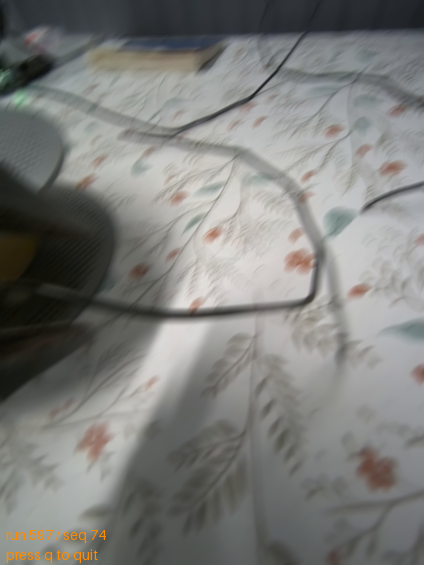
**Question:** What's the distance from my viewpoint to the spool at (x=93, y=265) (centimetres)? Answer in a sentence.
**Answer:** The picture puts the spool at (x=93, y=265) at a depth of 16.4cm.

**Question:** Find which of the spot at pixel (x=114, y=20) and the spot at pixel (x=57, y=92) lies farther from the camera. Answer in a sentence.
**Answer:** In terms of distance to the camera, between the spot at pixel (x=114, y=20) and the spot at pixel (x=57, y=92) the larger belongs to the spot at pixel (x=114, y=20).

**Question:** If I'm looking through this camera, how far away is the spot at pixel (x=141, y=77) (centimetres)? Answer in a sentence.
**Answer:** From where the picture was taken, the spot at pixel (x=141, y=77) is about 37.9cm away.

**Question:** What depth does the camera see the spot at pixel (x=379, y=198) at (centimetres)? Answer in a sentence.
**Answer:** The depth of the spot at pixel (x=379, y=198) is 17.5cm.

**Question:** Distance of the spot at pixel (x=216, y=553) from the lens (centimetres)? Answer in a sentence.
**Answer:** The depth of the spot at pixel (x=216, y=553) is 8.6cm.

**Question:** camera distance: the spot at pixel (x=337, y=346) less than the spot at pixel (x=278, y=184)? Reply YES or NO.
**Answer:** YES.

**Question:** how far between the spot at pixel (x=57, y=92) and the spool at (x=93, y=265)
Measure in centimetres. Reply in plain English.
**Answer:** Straight-line distance, the spot at pixel (x=57, y=92) to the spool at (x=93, y=265): 38.6cm.

